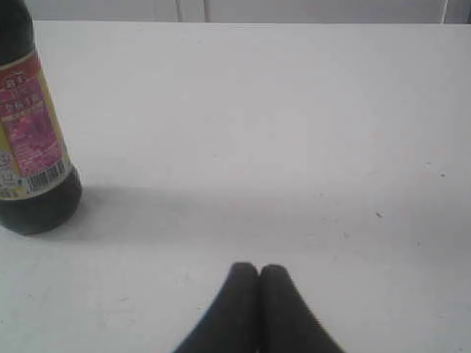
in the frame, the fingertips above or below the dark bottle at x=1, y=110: below
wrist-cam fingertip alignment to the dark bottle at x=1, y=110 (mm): left 154; up 4
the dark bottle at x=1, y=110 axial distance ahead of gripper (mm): 191
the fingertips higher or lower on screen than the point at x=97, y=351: higher
